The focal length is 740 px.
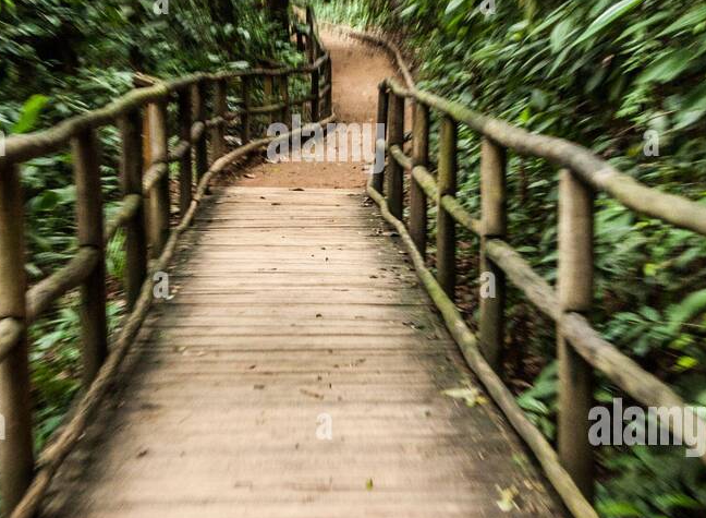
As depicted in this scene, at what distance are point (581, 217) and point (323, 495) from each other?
1.29m

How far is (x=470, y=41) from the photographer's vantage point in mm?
5607

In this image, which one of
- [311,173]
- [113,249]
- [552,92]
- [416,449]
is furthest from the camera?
[311,173]

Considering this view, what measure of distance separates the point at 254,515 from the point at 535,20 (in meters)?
2.74

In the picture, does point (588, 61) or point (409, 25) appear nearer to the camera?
point (588, 61)

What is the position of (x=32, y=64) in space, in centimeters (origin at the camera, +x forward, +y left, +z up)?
(606, 272, 165)

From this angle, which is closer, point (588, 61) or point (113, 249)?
point (588, 61)

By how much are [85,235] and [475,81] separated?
3808mm

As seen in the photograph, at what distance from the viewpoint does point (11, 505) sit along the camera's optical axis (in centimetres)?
242

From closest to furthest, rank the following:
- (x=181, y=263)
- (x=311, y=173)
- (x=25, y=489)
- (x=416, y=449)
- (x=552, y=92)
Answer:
(x=25, y=489) < (x=416, y=449) < (x=552, y=92) < (x=181, y=263) < (x=311, y=173)

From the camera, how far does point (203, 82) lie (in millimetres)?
6804

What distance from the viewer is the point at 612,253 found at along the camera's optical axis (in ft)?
11.7

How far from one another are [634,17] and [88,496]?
284 centimetres

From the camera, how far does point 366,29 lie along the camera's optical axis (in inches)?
1003

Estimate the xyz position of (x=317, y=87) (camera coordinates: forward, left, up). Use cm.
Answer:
(1444, 71, 341)

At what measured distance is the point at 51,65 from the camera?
6.39 metres

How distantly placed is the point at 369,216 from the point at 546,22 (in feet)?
11.2

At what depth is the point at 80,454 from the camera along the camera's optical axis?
2.84m

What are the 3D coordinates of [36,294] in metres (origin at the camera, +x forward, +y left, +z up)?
(2.48, 1.07, -0.12)

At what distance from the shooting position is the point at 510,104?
4.74 meters

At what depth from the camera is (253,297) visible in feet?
14.8

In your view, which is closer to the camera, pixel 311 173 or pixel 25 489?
pixel 25 489

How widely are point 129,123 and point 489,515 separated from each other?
2.48 m
